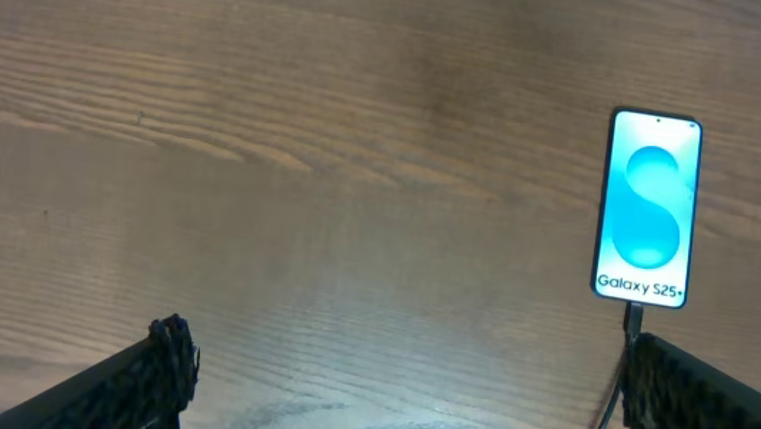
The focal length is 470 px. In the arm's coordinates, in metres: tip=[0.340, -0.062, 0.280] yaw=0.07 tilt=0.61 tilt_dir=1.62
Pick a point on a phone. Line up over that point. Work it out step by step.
Phone: pixel (644, 233)
Where the gripper would land: (402, 291)
Gap right in the image ~ 0.196 m
Gap up in the image ~ 0.047 m
Image right, in the arm's axes = (cos(yaw), sin(yaw)) = (cos(0.07), sin(0.07)) = (0.998, 0.070)
Image up, in the arm's axes = (-sin(yaw), cos(yaw)) = (-0.070, 0.998)
Move = gap right * image right + gap up * image up = 0.196 * (0.998, 0.070) + 0.047 * (-0.070, 0.998) = (0.192, 0.061) m
Target = tip + move = (0.340, -0.062) + (0.192, 0.061) = (0.532, -0.001) m
Distance to move = sqrt(0.192**2 + 0.061**2) = 0.201 m
Lined up before the move (within 0.02 m)? 0.201 >= 0.02, so no
